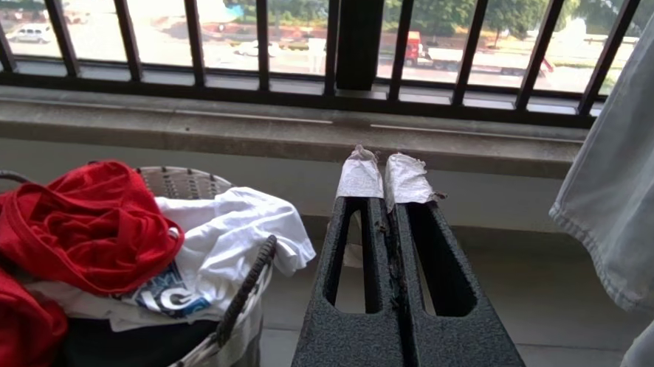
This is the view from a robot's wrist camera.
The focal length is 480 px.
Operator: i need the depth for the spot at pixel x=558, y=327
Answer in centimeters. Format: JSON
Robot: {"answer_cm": 95.1}
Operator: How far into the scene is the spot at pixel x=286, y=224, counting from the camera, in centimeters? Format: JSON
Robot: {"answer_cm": 65.8}
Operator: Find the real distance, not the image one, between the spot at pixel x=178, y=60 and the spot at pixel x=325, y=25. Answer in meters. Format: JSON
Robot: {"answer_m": 0.308}
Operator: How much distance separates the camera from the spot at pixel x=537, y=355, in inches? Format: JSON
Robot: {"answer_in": 35.6}
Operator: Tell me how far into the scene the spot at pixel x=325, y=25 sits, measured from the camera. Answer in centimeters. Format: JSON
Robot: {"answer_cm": 94.1}
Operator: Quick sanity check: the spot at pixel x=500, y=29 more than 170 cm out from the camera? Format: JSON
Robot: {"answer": false}
